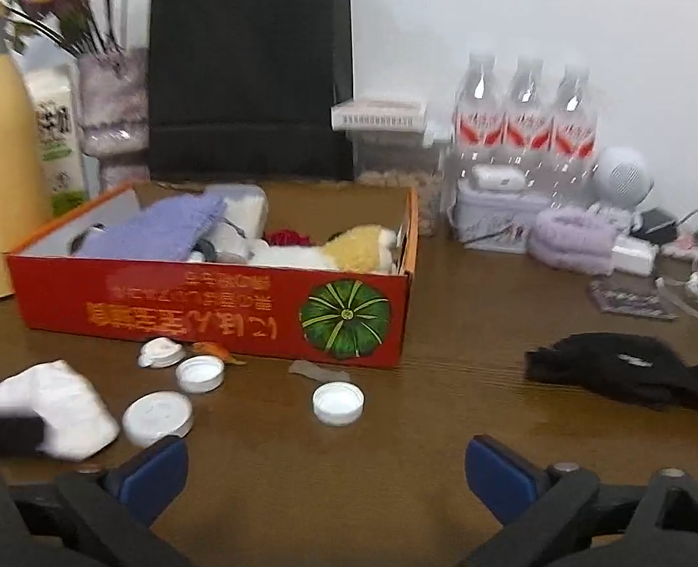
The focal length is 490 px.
Q1. Report the depth value at the point at x=24, y=465.
(1) 0.220 m
(2) 0.469 m
(3) 0.103 m
A1. 1

Q2. Report the depth value at the point at x=307, y=10.
(1) 0.477 m
(2) 0.870 m
A2. 1

Q3. Report the depth value at the point at x=695, y=350.
(1) 0.350 m
(2) 0.666 m
(3) 0.184 m
A3. 1

Q4. Report the depth value at the point at x=93, y=333.
(1) 0.248 m
(2) 0.177 m
(3) 0.126 m
(4) 0.348 m
A4. 4

Q5. Report the depth value at the point at x=83, y=29.
(1) 0.131 m
(2) 0.522 m
(3) 1.044 m
(4) 0.261 m
A5. 2

Q6. Report the depth value at the point at x=625, y=121.
(1) 0.266 m
(2) 2.388 m
(3) 0.553 m
(4) 1.149 m
A6. 3

Q7. I'd like to know the distance between the point at x=93, y=333 and the point at x=625, y=121.
(1) 0.662 m
(2) 1.145 m
A7. 1

Q8. Distance of the point at x=307, y=10 relative to the point at x=24, y=465?
(1) 0.499 m
(2) 0.262 m
A8. 1

